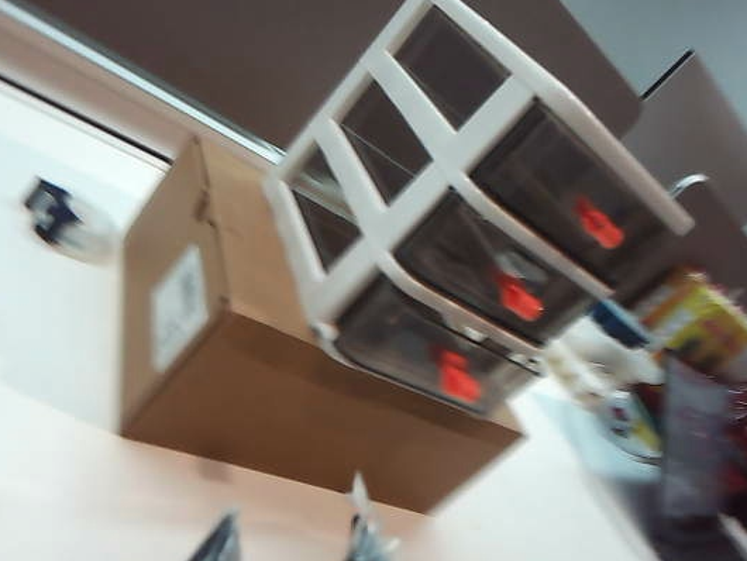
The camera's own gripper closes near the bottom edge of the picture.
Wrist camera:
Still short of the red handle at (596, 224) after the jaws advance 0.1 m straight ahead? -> Yes.
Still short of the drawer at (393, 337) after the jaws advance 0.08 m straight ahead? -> Yes.
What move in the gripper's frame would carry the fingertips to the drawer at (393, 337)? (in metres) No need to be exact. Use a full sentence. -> Move the gripper 0.03 m right, 0.09 m down and 0.19 m forward.
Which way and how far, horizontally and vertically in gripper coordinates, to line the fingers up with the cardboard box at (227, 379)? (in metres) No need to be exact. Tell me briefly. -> Go 0.05 m left and 0.11 m down.
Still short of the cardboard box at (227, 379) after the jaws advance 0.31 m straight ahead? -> No.
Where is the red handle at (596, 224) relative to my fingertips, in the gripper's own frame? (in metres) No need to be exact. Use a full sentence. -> The gripper should go 0.12 m right, 0.05 m down and 0.23 m forward.
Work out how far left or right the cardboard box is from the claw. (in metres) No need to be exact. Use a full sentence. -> Measured sideways from the fingers, the position of the cardboard box is 0.05 m left.
